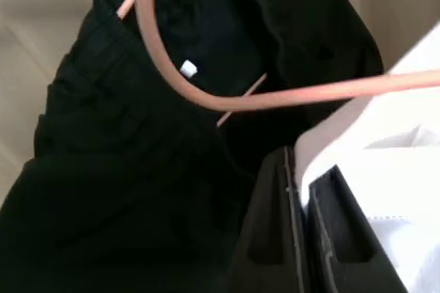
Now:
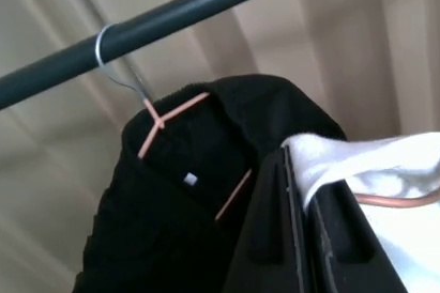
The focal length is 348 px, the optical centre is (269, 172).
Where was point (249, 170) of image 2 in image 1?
[265, 75]
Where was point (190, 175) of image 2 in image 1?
[188, 64]
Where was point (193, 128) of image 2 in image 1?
[196, 4]
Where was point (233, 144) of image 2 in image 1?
[248, 36]
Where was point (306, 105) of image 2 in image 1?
[342, 6]
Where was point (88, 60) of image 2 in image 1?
out of view
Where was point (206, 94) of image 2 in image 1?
out of view
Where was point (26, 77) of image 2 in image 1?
out of view
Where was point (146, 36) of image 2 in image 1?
out of view
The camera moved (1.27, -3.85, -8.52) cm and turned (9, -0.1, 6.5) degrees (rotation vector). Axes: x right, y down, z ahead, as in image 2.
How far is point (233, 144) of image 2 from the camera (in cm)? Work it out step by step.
Match in image 1: (248, 36)
Lens distortion: small
Corrected for the turn = (248, 36) rotated by (-9, 0.1, -6.5) degrees = (238, 99)
Shift in y = 99 - 144 = -45 px
Pixels from centre = 99 - 172 = -73 px
Depth = (focal length * move down - pixels from centre * move ahead) / shift = (348 * (-3.85) - (-73) * (-8.52)) / (-45) = (-1339.8 - 621.96) / (-45) = -1961.76 / (-45) = 43.6 cm
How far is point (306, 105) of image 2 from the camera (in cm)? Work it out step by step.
Match in image 1: (342, 6)
Lens distortion: small
Corrected for the turn = (342, 6) rotated by (-9, 0.1, -6.5) degrees = (323, 62)
Shift in y = 62 - 105 = -43 px
Pixels from centre = 62 - 172 = -110 px
Depth = (focal length * move down - pixels from centre * move ahead) / shift = (348 * (-3.85) - (-110) * (-8.52)) / (-43) = (-1339.8 - 937.2) / (-43) = -2277 / (-43) = 53.0 cm
